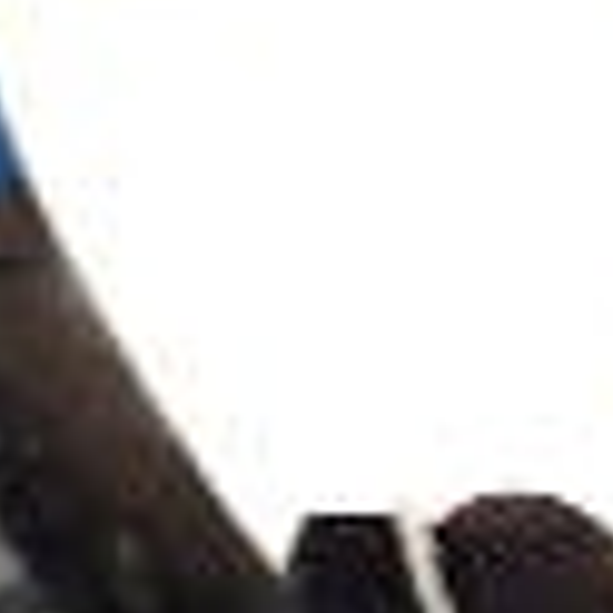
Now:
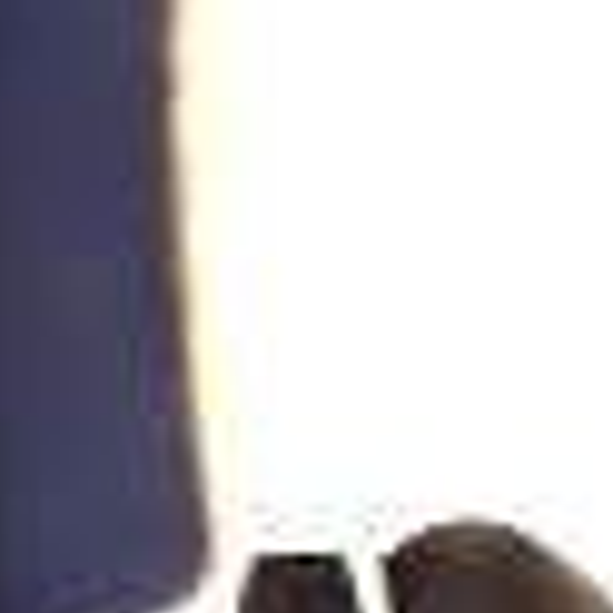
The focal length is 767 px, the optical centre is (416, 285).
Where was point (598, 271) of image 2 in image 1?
out of view
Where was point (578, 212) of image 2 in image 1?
out of view
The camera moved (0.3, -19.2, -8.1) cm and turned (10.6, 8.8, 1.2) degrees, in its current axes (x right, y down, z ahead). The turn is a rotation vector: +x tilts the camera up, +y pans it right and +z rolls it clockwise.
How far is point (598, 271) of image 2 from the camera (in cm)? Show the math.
In image 1: out of view, so can't triangulate
Depth by eye: about 16.0 cm
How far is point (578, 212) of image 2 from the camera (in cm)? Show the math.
In image 1: out of view, so can't triangulate
Depth by eye: about 16.1 cm
